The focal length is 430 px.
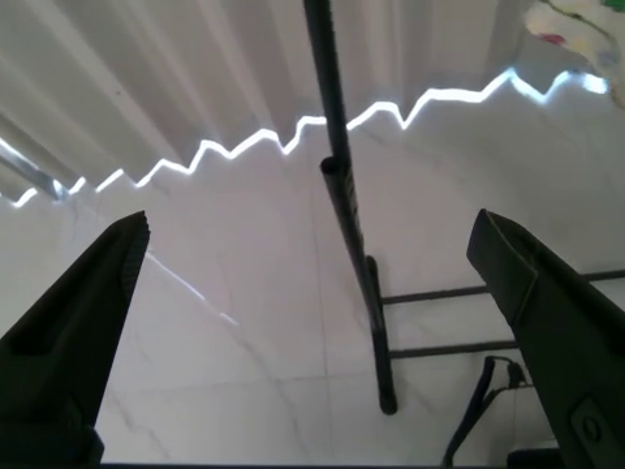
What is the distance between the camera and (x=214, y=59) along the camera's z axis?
110.1 cm

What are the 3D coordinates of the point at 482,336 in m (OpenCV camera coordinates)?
(0.406, 0.248, 1.055)

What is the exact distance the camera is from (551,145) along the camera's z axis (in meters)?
1.224

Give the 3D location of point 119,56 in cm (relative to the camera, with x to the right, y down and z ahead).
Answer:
(-49.0, -45.1, 102.9)

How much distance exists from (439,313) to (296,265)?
1.305ft

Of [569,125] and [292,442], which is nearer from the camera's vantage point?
[292,442]

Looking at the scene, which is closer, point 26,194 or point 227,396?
point 227,396

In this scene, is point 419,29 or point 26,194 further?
point 26,194

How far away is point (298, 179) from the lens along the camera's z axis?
1317mm

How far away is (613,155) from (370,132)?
643mm

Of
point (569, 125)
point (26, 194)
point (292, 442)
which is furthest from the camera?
point (26, 194)

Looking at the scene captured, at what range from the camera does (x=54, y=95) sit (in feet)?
3.611

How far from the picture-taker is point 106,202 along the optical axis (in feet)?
4.615

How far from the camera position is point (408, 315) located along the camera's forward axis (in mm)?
1104

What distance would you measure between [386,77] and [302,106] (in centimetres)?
26.0

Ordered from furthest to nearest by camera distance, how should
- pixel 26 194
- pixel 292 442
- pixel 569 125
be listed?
pixel 26 194 → pixel 569 125 → pixel 292 442

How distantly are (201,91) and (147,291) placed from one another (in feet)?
2.011

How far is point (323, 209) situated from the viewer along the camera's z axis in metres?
1.260

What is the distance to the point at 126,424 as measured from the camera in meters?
1.097

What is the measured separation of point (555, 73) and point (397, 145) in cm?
46.7

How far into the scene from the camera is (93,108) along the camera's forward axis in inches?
45.75

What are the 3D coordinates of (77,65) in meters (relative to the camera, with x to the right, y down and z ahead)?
(-0.603, -0.433, 1.031)

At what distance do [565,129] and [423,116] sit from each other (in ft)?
1.249
